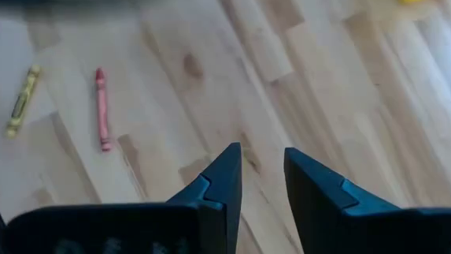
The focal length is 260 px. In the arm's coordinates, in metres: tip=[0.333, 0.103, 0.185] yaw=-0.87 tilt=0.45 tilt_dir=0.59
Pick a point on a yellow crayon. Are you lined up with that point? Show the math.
Yellow crayon: at (16, 121)
Where the gripper would land: (246, 143)
Error right in the image: about -0.248 m
Error up in the image: about 0.024 m
Image right, in the arm's axes = (cos(yaw), sin(yaw)) = (cos(-0.87), sin(-0.87)) = (0.645, -0.764)
Image up, in the arm's axes = (-sin(yaw), cos(yaw)) = (0.764, 0.645)
Move = error right * image right + error up * image up = -0.248 * (0.645, -0.764) + 0.024 * (0.764, 0.645) = (-0.142, 0.205) m
Goal = tip + move = (0.333, 0.103) + (-0.142, 0.205) = (0.191, 0.308) m
Length of the move = sqrt((-0.142)^2 + 0.205^2) = 0.249 m
Lined up (within 0.02 m)? 0.249 >= 0.02, so no
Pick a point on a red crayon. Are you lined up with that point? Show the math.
Red crayon: at (100, 75)
Where the gripper would land: (246, 143)
Error right in the image: about -0.167 m
Error up in the image: about 0.077 m
Image right, in the arm's axes = (cos(yaw), sin(yaw)) = (cos(-0.87), sin(-0.87)) = (0.645, -0.764)
Image up, in the arm's axes = (-sin(yaw), cos(yaw)) = (0.764, 0.645)
Move = error right * image right + error up * image up = -0.167 * (0.645, -0.764) + 0.077 * (0.764, 0.645) = (-0.049, 0.177) m
Goal = tip + move = (0.333, 0.103) + (-0.049, 0.177) = (0.284, 0.280) m
Length of the move = sqrt((-0.049)^2 + 0.177^2) = 0.184 m
Lined up (within 0.02 m)? 0.184 >= 0.02, so no
